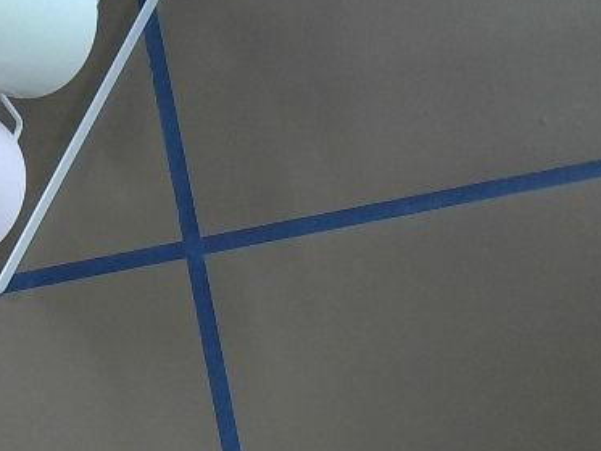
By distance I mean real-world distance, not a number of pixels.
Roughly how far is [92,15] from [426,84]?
0.638 feet

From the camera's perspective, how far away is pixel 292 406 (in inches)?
15.84

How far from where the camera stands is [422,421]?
15.97 inches

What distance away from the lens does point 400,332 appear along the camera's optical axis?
0.414 metres

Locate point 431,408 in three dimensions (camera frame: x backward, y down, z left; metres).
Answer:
(-0.407, 0.099, -0.070)

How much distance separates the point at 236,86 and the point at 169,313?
135 millimetres

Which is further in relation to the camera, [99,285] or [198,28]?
[198,28]

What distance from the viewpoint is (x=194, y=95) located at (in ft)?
1.417

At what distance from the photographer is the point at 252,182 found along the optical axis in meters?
0.425

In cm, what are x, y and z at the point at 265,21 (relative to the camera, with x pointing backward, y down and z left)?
(-44.3, -11.7, 2.1)

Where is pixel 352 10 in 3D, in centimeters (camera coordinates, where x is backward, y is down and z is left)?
(-44.7, -12.3, -2.9)

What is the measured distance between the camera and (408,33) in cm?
44.7

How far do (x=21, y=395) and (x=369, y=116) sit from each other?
249mm

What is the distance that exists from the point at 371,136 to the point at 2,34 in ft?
0.698

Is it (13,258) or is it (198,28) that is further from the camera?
(198,28)

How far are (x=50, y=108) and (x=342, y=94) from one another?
0.545ft

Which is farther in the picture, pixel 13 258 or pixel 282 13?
pixel 282 13

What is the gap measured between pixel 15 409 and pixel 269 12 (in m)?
0.267

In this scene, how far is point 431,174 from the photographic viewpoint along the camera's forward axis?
432mm

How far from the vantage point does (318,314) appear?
1.355 feet

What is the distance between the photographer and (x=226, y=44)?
1.440ft
